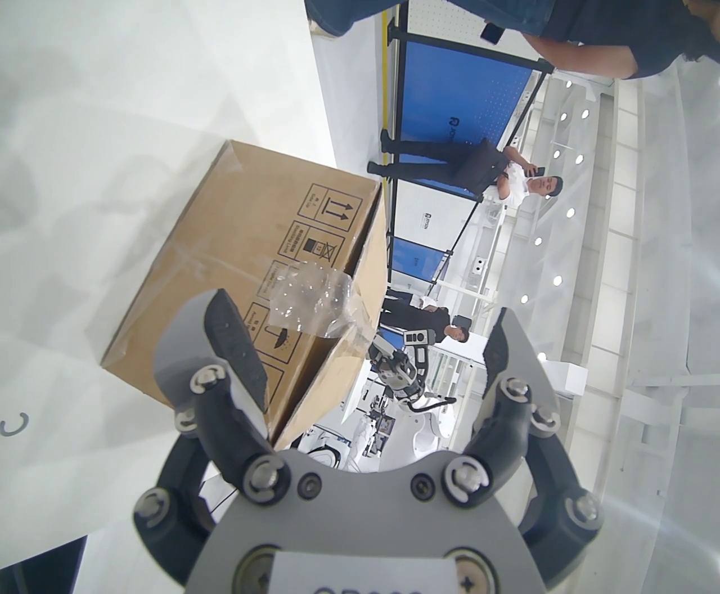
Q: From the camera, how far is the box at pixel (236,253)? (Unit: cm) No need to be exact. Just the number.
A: 22
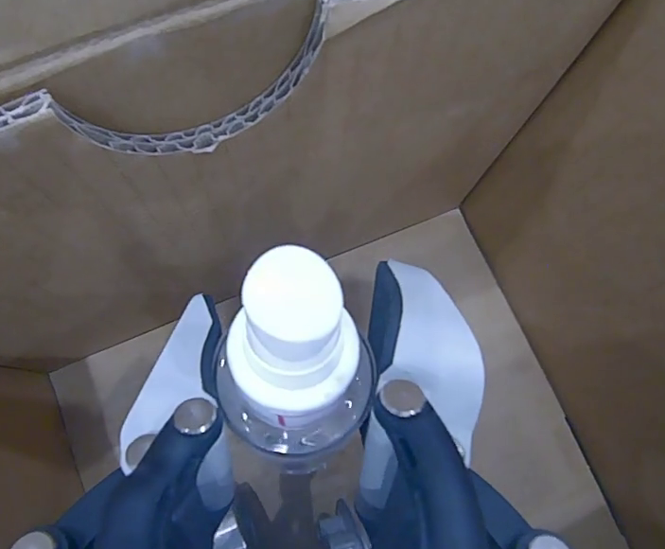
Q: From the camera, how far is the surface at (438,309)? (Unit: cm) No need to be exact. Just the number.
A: 11
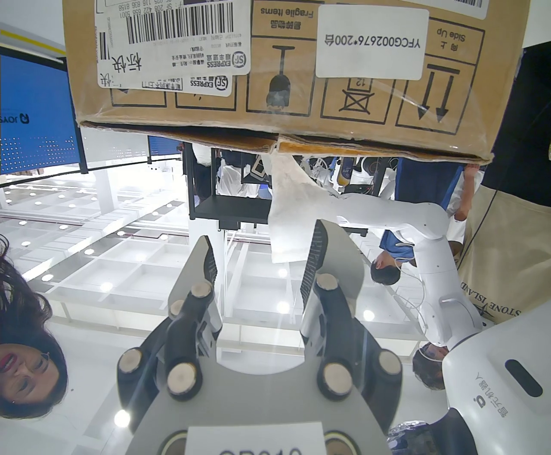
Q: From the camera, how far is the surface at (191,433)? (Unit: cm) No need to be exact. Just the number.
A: 4
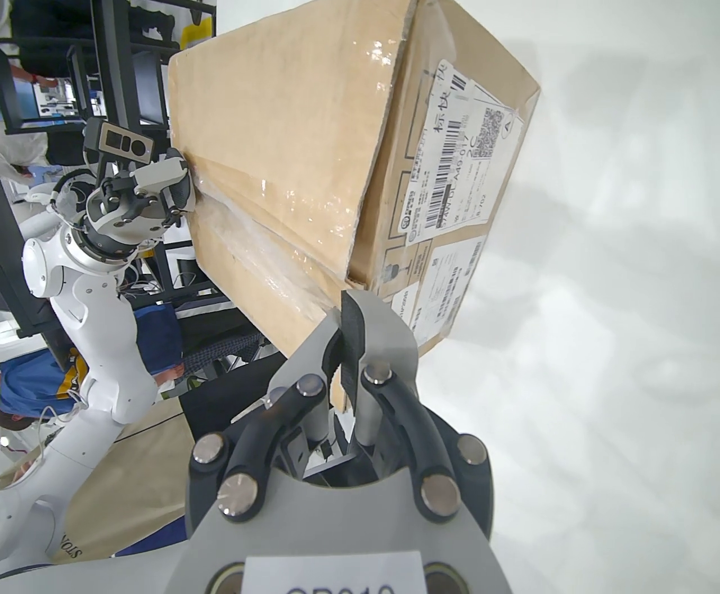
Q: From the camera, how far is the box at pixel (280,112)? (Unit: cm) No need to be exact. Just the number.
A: 15
